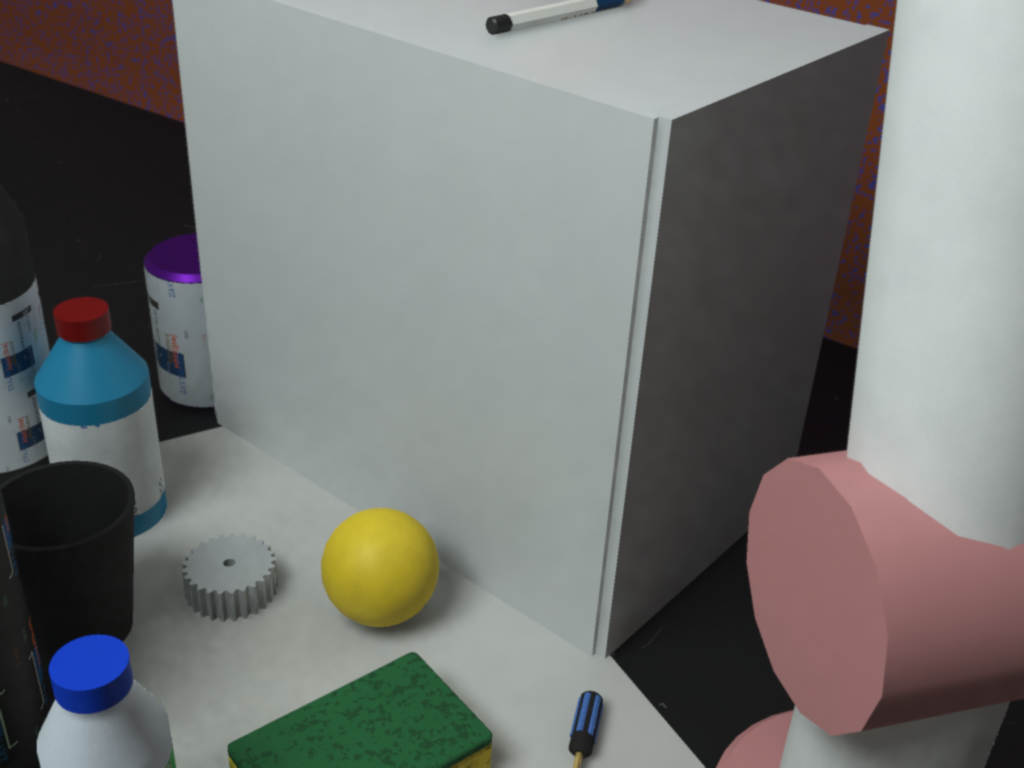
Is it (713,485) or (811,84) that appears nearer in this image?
(811,84)

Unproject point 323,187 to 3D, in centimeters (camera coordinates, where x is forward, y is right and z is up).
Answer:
(65.6, -10.5, 11.0)

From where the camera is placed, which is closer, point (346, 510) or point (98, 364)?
point (98, 364)

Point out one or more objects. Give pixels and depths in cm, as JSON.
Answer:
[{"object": "ball", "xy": [380, 567], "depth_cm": 63.3}, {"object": "bottle", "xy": [101, 404], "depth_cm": 67.2}]

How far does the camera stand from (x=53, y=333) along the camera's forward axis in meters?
0.936

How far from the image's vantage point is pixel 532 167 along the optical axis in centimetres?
54.8

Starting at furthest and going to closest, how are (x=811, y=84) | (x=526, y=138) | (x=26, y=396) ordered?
1. (x=26, y=396)
2. (x=811, y=84)
3. (x=526, y=138)

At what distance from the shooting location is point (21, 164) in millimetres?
1223

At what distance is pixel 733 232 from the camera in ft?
1.896

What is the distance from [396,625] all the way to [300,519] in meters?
0.115

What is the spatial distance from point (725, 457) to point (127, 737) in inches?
14.39

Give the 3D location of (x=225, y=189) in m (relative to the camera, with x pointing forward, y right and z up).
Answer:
(0.719, -0.176, 0.119)

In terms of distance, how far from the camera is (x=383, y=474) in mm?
725

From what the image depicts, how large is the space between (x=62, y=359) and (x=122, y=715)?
272mm

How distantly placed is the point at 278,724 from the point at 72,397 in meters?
0.230

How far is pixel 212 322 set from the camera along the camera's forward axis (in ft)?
2.588

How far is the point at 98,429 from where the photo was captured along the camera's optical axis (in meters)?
0.679

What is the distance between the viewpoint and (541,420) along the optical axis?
2.006 feet
